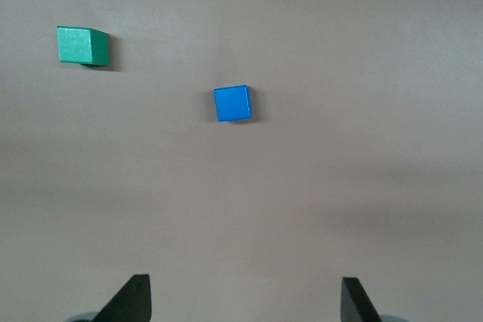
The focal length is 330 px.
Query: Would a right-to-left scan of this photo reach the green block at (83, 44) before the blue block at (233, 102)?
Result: no
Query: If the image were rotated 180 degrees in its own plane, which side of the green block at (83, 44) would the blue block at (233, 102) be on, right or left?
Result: left
